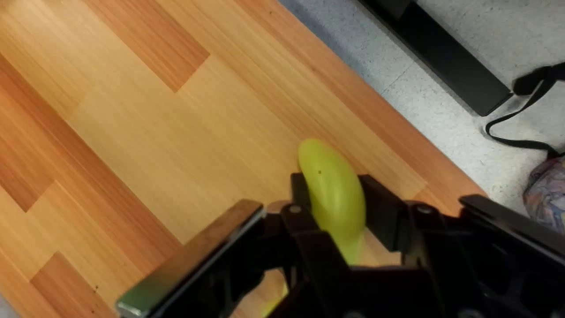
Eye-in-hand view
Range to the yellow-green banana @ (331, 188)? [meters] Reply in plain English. The yellow-green banana @ (331, 188) is at a depth of 0.150 m.
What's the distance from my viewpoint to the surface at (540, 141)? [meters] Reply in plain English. Seen from the camera, the surface at (540, 141) lies at a depth of 0.742 m.
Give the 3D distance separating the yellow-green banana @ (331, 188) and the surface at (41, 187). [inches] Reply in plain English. The vector from the yellow-green banana @ (331, 188) to the surface at (41, 187) has a length of 7.5 in.
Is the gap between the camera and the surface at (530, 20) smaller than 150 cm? Yes
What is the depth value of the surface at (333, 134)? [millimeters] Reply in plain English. Measured from the camera, the surface at (333, 134) is 182 mm away.
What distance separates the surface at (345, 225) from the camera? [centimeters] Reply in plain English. Looking through the camera, the surface at (345, 225) is about 14.8 cm away.
